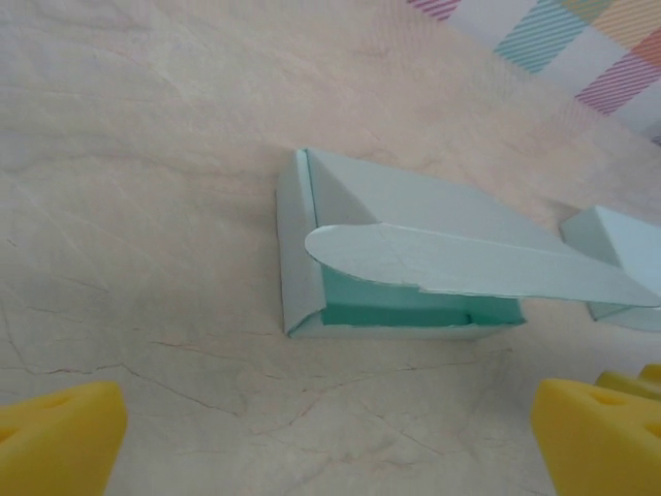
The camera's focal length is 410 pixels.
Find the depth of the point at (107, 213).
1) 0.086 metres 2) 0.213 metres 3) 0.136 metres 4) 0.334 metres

2

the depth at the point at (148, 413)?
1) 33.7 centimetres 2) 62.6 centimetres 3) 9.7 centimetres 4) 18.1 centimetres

4

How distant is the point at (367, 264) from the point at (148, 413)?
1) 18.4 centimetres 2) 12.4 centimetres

2

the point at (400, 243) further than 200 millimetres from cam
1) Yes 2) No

2

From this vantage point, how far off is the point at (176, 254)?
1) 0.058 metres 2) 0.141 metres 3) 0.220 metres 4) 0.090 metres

3

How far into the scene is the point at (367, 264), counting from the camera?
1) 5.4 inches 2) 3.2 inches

1

